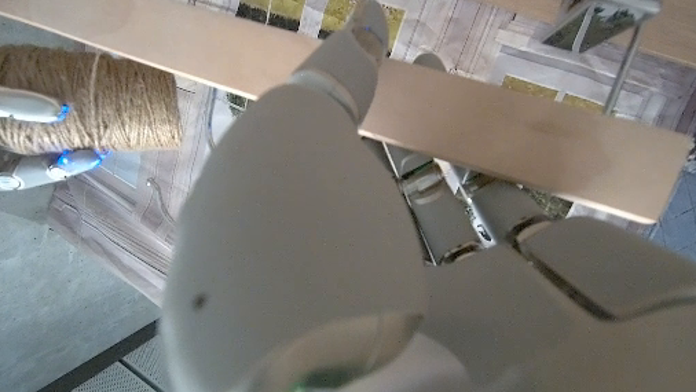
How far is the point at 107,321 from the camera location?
1.340 m

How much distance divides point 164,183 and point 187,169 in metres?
0.085

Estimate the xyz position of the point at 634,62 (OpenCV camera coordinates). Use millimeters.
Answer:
(421, -179, 441)

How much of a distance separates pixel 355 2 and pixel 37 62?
476mm

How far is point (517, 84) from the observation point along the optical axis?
0.486 metres

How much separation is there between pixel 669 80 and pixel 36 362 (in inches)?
72.20

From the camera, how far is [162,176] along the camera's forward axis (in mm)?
761

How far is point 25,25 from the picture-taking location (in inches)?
29.90

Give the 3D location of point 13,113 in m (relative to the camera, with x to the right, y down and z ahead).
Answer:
(-0.207, -0.047, 0.194)

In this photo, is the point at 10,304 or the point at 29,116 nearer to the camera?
the point at 29,116

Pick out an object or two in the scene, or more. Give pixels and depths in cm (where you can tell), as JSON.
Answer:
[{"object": "hanger", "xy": [512, 135]}, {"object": "spool", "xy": [94, 99], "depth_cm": 21.8}, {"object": "clip", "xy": [604, 4]}]

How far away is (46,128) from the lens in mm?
211

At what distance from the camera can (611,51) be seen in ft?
1.466

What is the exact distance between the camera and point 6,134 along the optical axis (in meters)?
0.206

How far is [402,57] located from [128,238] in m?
0.799

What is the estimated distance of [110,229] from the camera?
2.756 feet

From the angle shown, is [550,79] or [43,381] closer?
[550,79]
